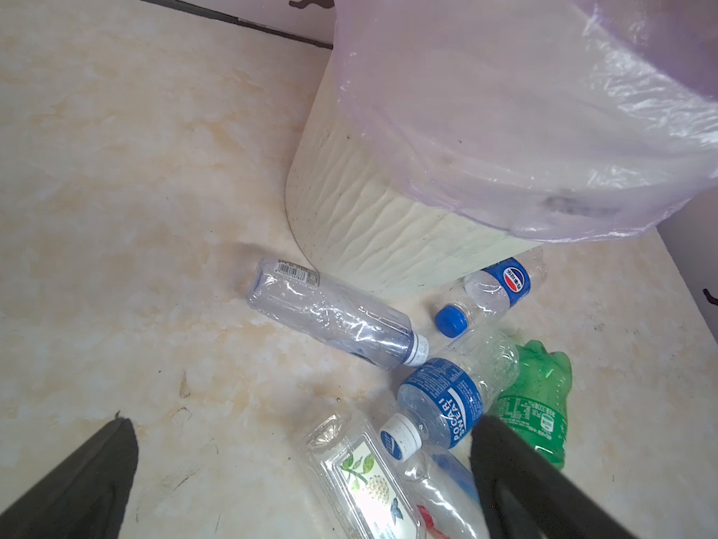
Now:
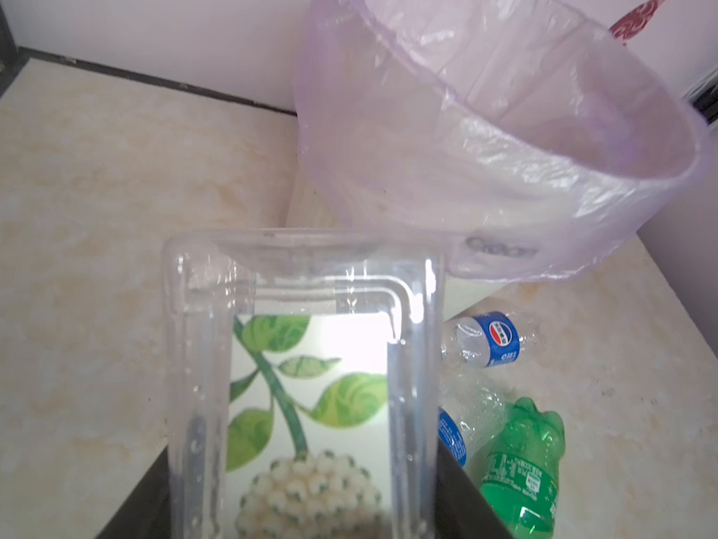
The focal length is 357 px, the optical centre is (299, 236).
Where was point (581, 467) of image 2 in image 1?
[576, 399]
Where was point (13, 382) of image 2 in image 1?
out of view
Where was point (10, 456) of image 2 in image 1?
[8, 447]
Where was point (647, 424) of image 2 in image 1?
[631, 354]
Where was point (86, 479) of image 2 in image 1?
hidden
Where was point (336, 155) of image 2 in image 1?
[397, 93]
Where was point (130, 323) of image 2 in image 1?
[126, 289]
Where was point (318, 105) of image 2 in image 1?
[370, 25]
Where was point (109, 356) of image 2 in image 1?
[108, 328]
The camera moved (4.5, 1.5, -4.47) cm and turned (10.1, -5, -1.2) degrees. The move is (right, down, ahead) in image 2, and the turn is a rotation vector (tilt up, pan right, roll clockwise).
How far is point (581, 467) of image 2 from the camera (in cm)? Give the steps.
Same point in image 1: (576, 399)
Lens distortion: small, but non-square pixels can throw off triangulation
Depth by eye ≈ 40.7 cm
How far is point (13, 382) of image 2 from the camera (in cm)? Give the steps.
Same point in image 1: out of view, so can't triangulate
Depth by eye ≈ 31.7 cm
